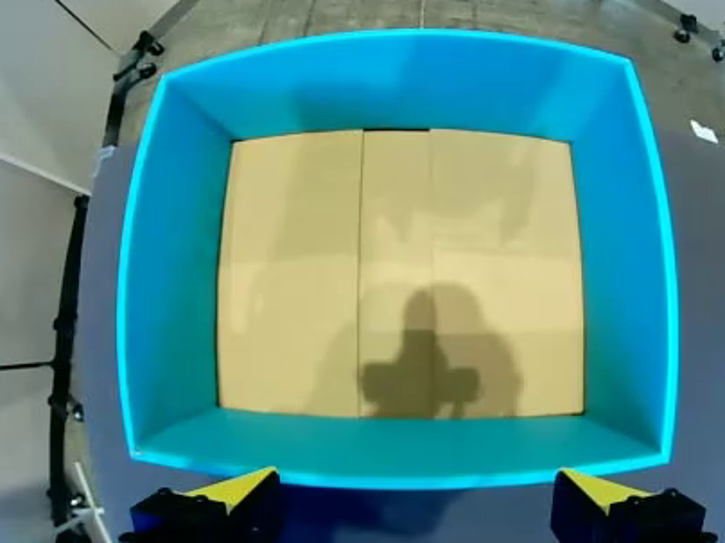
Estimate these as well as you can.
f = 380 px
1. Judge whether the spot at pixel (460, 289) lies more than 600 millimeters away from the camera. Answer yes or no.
No
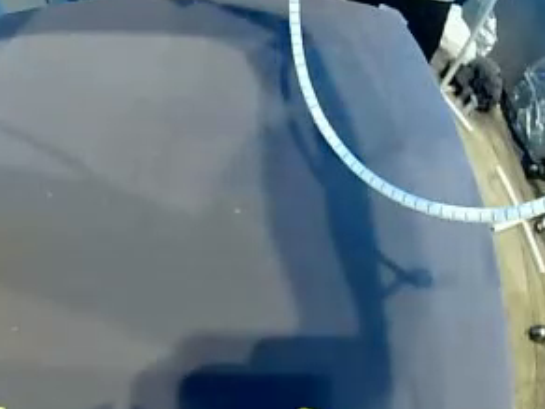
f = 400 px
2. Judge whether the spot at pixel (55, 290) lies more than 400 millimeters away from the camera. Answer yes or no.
No
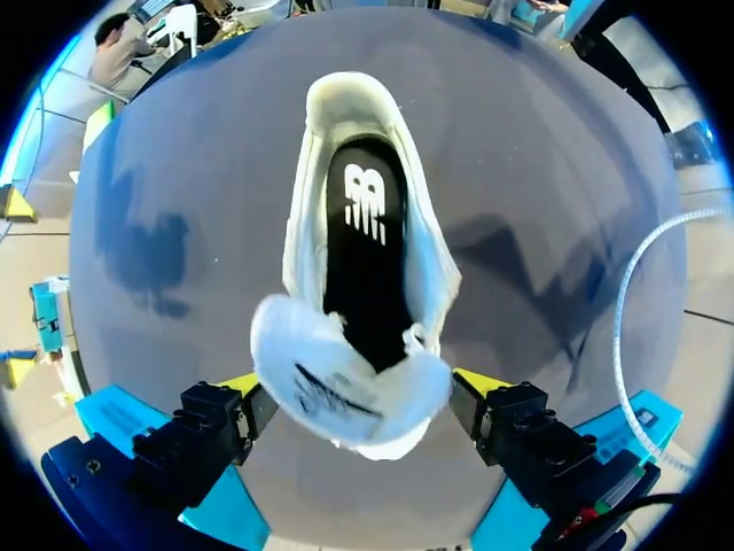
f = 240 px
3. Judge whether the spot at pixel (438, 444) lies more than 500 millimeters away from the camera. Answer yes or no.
No
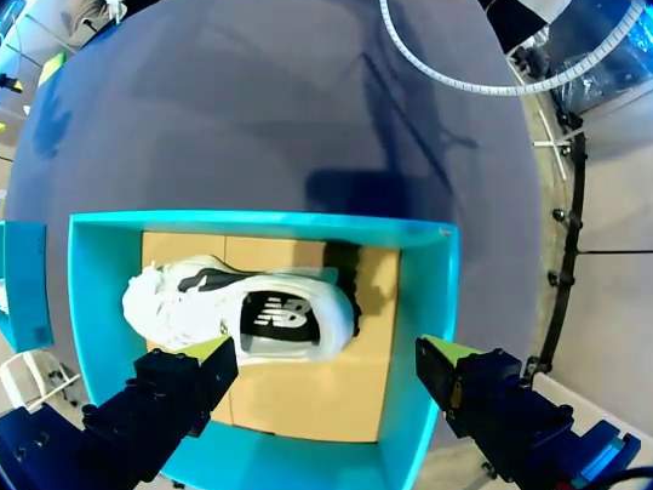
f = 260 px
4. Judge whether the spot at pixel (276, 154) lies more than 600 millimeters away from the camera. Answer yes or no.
No
